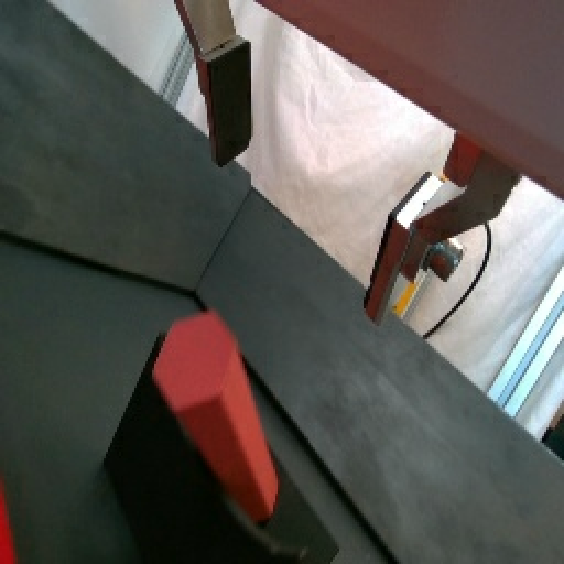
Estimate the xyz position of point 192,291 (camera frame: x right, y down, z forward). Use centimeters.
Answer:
(-12.1, 0.8, 50.8)

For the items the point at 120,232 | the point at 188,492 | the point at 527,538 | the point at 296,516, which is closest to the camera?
the point at 188,492

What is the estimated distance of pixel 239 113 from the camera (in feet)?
0.498

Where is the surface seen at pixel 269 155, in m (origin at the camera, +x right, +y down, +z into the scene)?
(-0.012, -0.208, 0.742)

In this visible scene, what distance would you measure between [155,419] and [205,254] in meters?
0.355

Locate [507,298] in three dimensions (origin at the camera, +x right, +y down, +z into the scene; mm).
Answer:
(341, 16, 501)

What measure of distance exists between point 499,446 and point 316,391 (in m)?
0.207

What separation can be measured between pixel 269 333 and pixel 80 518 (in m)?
0.303

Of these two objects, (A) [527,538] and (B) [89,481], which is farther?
(A) [527,538]

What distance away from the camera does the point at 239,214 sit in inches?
23.86

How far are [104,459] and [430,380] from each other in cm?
36.9

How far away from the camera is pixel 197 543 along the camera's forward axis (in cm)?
16.8

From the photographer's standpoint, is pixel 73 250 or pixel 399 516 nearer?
pixel 399 516

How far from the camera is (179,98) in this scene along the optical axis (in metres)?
0.969

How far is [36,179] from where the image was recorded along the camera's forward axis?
1.115 feet

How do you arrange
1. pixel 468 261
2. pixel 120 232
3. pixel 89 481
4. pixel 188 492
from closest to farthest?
pixel 188 492
pixel 89 481
pixel 120 232
pixel 468 261

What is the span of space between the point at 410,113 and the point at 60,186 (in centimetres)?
54.9

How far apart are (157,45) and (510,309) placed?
0.980 m

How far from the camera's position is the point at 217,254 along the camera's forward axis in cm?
55.1

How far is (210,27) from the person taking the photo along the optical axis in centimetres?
13.4

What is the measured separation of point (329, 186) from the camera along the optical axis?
66.1cm

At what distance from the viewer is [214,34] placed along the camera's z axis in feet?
0.446

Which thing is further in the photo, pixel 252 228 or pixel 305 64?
pixel 305 64
